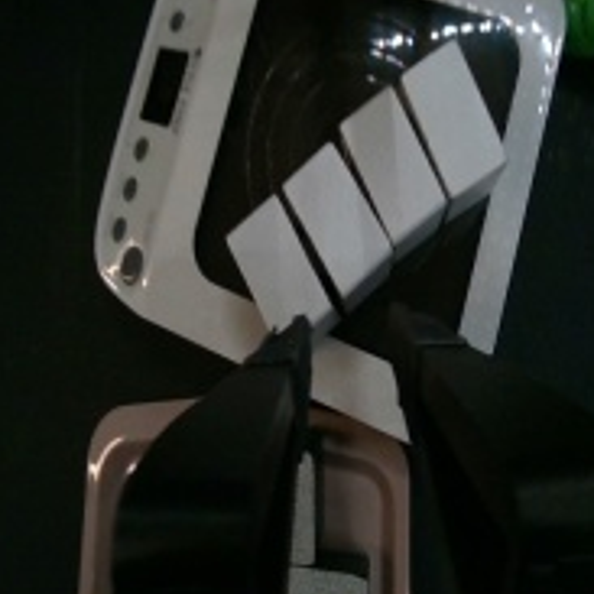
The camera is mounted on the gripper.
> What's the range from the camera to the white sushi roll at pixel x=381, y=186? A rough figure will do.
168 millimeters
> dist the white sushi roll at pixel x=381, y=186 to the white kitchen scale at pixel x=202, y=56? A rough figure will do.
99 millimeters
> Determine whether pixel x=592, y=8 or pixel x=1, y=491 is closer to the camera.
Pixel x=592, y=8
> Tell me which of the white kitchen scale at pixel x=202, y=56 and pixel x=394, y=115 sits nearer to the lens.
Pixel x=394, y=115
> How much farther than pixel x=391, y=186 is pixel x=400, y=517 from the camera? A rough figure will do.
50 millimeters
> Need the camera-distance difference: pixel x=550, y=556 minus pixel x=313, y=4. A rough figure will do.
-144 millimeters
